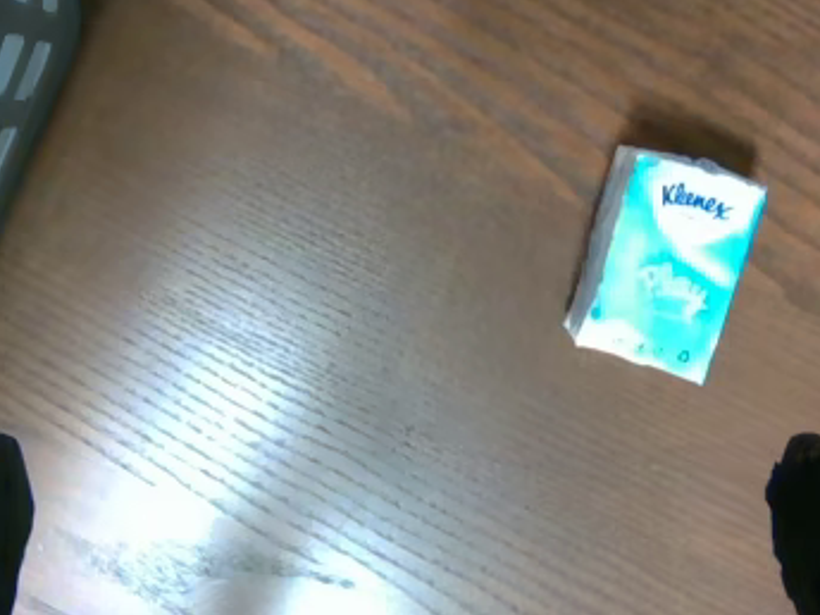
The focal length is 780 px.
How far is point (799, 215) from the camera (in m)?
0.300
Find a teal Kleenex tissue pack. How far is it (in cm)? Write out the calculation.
Pixel: (680, 208)
Edge pixels: (633, 360), (695, 160)
Span in the image = √((695 - 633)² + (360 - 160)²) = 209 px
Actual span ≈ 7.4 cm
Distance from the camera = focal length · actual span / span in the image = 780 · 7.4 / 209 = 27.6 cm
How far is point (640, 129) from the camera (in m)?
0.299
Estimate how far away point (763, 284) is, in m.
0.303
